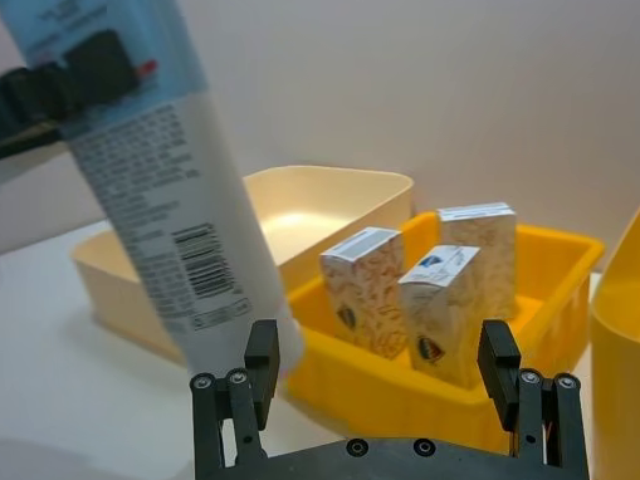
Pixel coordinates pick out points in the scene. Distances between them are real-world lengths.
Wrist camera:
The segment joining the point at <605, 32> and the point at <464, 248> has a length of 251 mm.
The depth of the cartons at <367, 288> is 363 mm.
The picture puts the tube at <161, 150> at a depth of 166 mm.
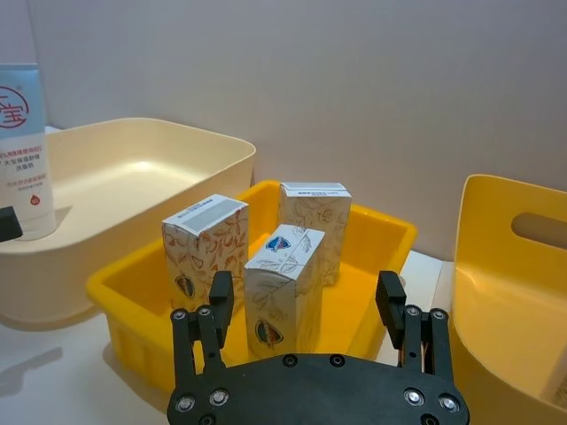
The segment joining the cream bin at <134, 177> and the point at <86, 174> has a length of 66 mm.
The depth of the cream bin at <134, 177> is 542 mm.
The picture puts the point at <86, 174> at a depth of 509 mm.
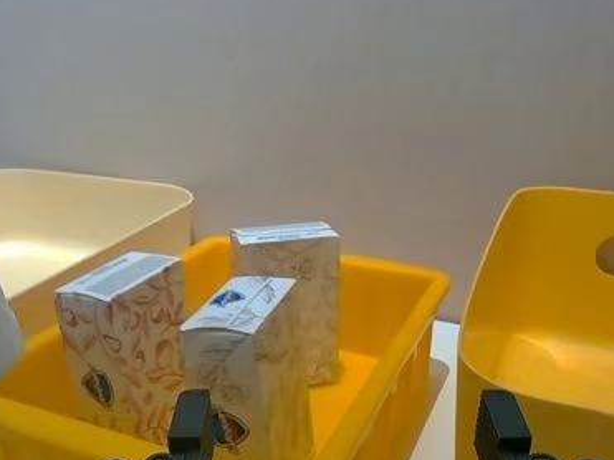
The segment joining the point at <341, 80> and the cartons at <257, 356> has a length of 290 mm.
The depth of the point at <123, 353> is 306 mm.
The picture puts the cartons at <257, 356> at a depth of 265 mm.
